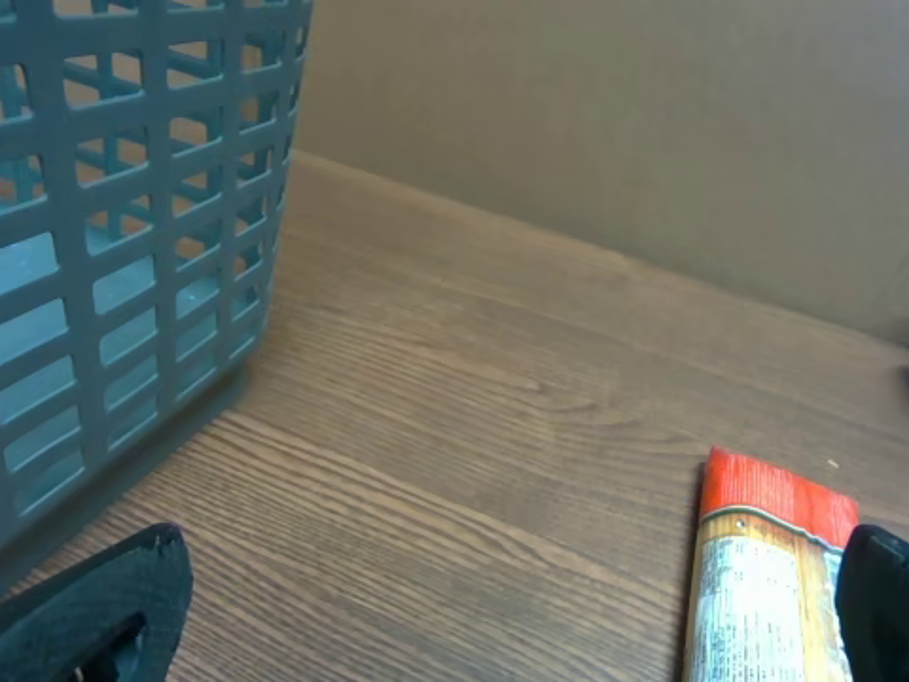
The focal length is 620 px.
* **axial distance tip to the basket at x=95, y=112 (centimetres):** 11.2
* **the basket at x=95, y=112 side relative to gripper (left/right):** left
